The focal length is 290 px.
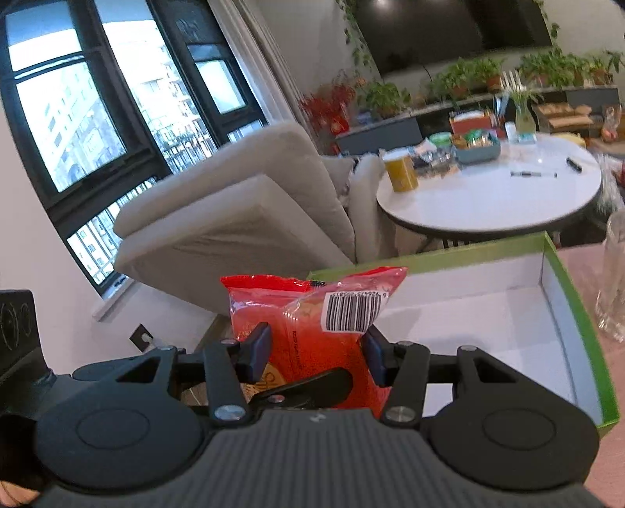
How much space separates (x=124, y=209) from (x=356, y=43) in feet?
6.949

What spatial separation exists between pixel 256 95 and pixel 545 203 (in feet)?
6.802

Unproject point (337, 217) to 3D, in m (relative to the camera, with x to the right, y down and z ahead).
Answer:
(0.046, -0.093, 0.627)

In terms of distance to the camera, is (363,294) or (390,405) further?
(363,294)

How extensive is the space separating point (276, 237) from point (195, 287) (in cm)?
35.6

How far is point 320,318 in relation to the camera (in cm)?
12.8

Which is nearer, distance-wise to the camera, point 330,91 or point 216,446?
point 216,446

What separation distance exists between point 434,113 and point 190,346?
2.176m

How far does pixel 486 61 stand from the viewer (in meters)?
1.520

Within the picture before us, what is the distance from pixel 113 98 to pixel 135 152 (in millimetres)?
328

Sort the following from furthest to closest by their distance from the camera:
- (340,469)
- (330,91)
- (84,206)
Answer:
(330,91), (84,206), (340,469)

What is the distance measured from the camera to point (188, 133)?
149.3cm

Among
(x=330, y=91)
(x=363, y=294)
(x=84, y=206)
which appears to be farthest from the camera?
(x=330, y=91)

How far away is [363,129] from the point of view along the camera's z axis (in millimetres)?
2078

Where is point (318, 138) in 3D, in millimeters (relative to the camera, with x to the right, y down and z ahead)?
(20, -1001, 2264)

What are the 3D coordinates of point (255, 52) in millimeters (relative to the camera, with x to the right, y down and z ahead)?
(-459, -1572, 1759)

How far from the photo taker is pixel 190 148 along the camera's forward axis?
150.2 cm

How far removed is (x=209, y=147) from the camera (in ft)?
5.374

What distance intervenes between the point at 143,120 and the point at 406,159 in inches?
48.18

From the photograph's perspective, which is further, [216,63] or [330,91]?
[330,91]

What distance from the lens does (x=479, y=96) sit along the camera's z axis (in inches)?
65.19

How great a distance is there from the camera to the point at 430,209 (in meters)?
0.683

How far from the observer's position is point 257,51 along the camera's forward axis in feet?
5.812
